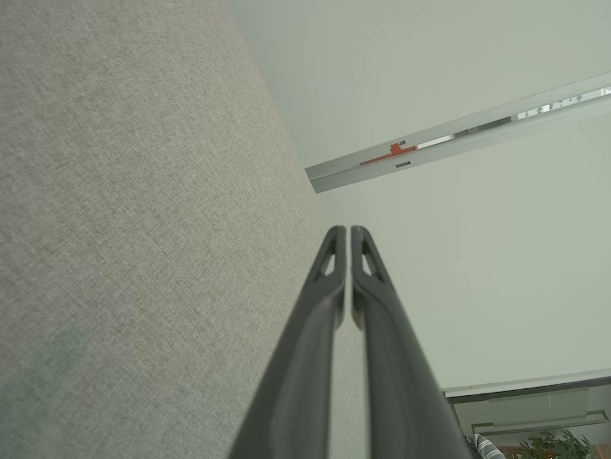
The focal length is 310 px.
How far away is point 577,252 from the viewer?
733mm

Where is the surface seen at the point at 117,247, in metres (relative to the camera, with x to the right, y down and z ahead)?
(-0.096, 0.009, 0.167)

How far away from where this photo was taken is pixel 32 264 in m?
0.14

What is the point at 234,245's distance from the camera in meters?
0.24

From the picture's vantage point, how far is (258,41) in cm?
64.2

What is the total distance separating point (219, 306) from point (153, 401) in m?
0.07

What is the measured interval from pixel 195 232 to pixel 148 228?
0.03 meters

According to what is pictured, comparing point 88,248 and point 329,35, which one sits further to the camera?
point 329,35

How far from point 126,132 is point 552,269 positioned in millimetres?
995

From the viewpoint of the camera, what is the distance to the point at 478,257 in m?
0.81

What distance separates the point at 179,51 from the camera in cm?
24.2

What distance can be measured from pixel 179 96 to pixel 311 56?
0.50 metres

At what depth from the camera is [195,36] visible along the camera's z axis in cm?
26.8

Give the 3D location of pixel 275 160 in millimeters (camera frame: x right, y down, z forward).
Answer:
(-32, -75, 341)

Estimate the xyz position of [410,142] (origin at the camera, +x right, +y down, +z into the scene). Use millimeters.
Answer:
(241, -201, 686)

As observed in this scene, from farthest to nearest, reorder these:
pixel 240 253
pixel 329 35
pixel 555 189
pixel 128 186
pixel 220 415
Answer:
1. pixel 555 189
2. pixel 329 35
3. pixel 240 253
4. pixel 220 415
5. pixel 128 186

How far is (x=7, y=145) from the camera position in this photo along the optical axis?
0.13m

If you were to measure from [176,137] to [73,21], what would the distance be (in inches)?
3.12

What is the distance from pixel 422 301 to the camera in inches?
36.78

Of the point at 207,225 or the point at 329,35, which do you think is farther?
the point at 329,35

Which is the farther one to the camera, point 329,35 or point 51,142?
point 329,35

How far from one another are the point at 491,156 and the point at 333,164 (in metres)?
0.37

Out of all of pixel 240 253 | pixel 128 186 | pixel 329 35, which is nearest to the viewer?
pixel 128 186
